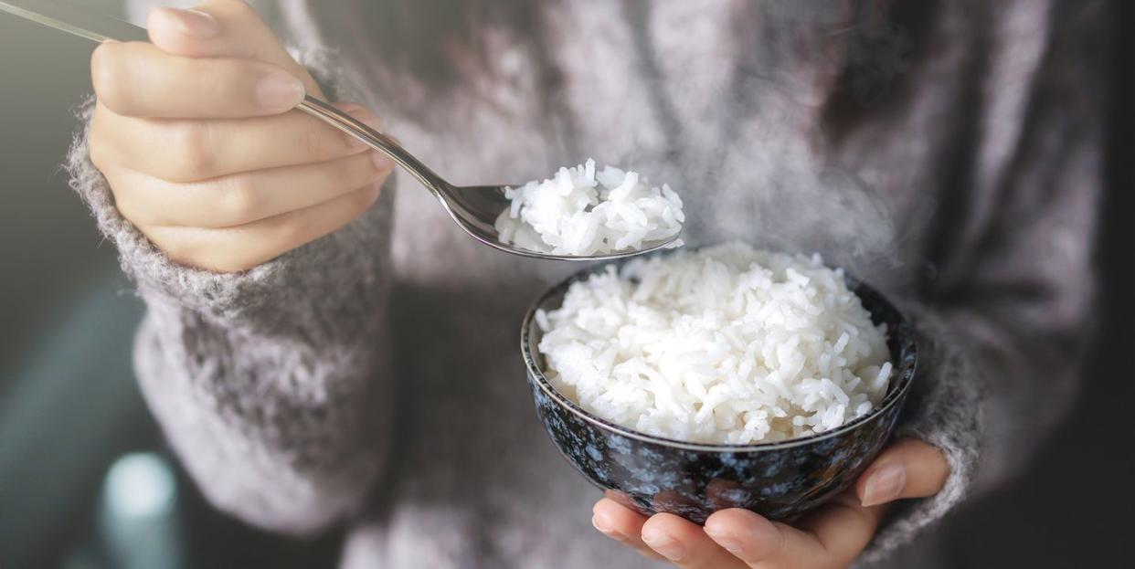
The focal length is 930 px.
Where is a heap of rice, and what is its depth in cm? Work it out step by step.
Location: (716, 346)
Endpoints: (543, 339), (886, 352)
Span in the image = √((886 - 543)² + (352 - 339)²) = 343 px
Actual span ≈ 10.5 cm
Depth = focal length × actual span / span in the image = 930 × 10.5 / 343 = 28.5 cm
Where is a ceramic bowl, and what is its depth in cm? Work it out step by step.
Location: (718, 464)
Endpoints: (552, 440), (889, 437)
Span in the image = √((889 - 552)² + (440 - 437)²) = 337 px
Actual span ≈ 9.5 cm
Depth = focal length × actual span / span in the image = 930 × 9.5 / 337 = 26.2 cm
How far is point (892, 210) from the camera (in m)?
0.381
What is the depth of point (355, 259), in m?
0.365
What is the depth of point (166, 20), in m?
0.253
